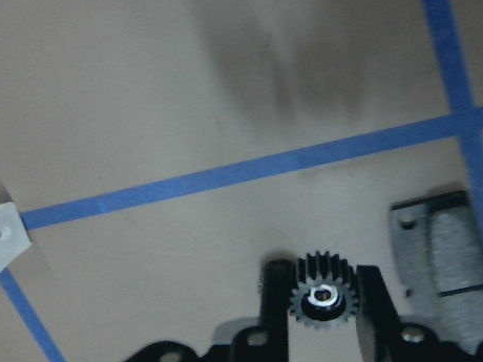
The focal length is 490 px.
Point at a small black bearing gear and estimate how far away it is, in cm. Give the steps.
Position in the image: (323, 300)
Edges: (292, 290), (356, 290)
Apparent size = 356 - 292 = 64 px
Real size: about 1.9 cm
Depth = focal length * real size / apparent size = 490 * 1.9 / 64 = 14.5 cm
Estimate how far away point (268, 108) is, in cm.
20.6
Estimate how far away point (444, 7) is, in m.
0.185
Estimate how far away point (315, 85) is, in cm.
20.0
